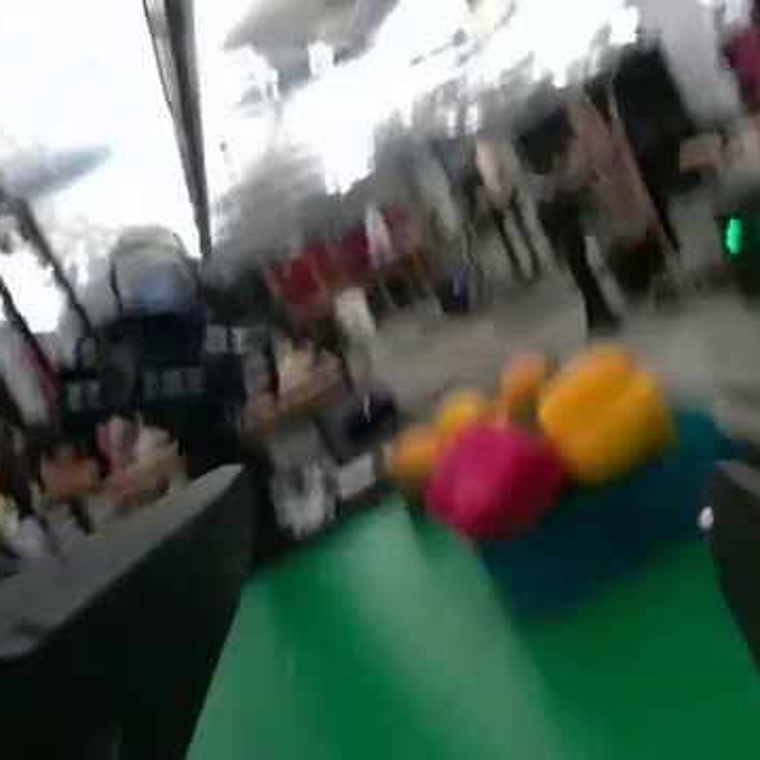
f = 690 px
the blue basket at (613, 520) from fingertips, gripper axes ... right: 0.121 meters; down: 0.186 meters; forward: 0.285 meters
